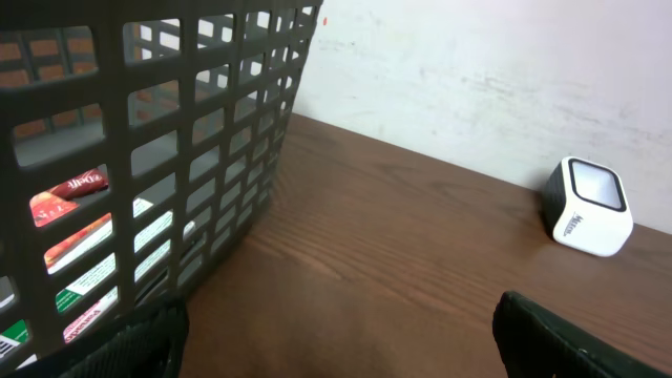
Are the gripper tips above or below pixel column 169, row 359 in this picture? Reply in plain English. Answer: In the picture, the gripper tips are above pixel column 169, row 359.
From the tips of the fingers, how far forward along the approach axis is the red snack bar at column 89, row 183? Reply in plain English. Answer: The approach depth from the fingertips to the red snack bar at column 89, row 183 is about 20 cm.
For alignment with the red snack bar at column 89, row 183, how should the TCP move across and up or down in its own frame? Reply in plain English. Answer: The in-plane displacement from the gripper axis to the red snack bar at column 89, row 183 amounts to 22 cm to the left and 6 cm down.
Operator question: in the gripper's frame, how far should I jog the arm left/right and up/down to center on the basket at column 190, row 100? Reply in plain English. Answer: The sideways and vertical offset from the gripper's axis to the basket at column 190, row 100 is 7 cm to the left and 4 cm up.
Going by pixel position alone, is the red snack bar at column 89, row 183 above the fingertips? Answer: Yes.
